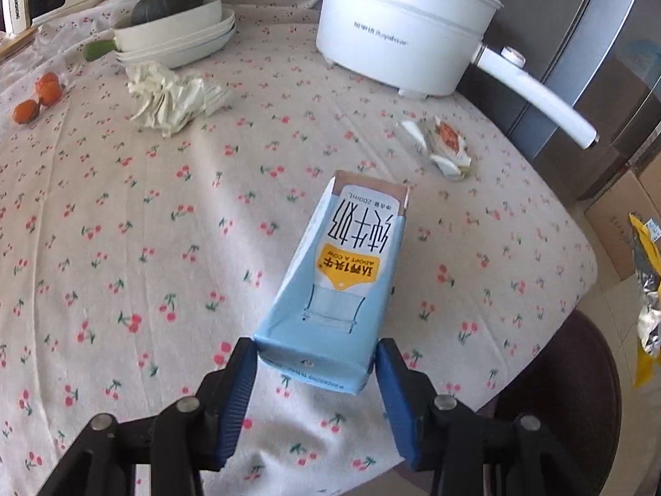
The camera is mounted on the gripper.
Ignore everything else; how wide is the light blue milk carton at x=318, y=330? 44 mm
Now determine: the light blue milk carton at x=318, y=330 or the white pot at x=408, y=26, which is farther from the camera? The white pot
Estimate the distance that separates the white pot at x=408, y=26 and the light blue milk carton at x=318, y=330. 329 mm
